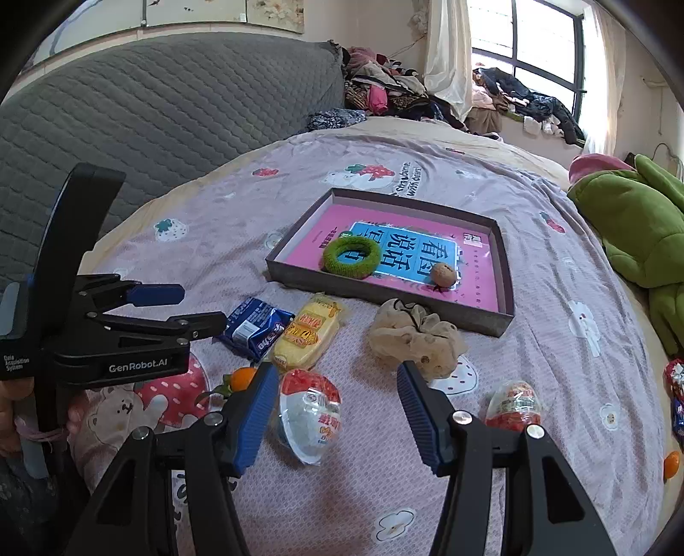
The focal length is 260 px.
Query: Work out which of the surface at (328,78) and the surface at (502,375) is closer to the camera. Tell me briefly.
Result: The surface at (502,375) is closer.
Query: Please compute the straight-line distance between the surface at (460,299) and the surface at (211,442). Measure in cm. Tell me briefly.
Result: About 30.3 cm.
Query: I want to know how far the surface at (435,117) is from the camera. Measure in cm. Tell me briefly.
Result: Depth: 149.2 cm.
Query: In terms of distance from the camera, does the surface at (520,225) exceed the surface at (147,309)?
Result: yes
Query: 10 cm: is the surface at (460,299) farther than that from the camera?
Result: yes
